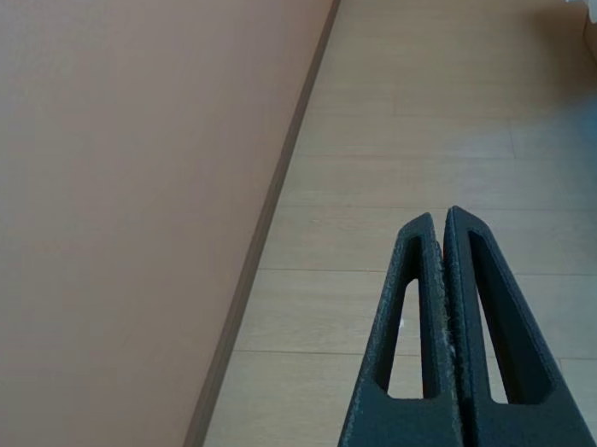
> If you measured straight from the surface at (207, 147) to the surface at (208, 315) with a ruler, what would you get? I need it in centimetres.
25.9 centimetres.
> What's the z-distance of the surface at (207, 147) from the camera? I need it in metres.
0.892 metres.
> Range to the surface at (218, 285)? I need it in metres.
0.933 metres.
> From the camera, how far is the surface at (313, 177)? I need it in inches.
51.0 inches.
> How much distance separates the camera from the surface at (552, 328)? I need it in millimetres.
894 millimetres.
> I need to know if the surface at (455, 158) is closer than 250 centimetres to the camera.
Yes.
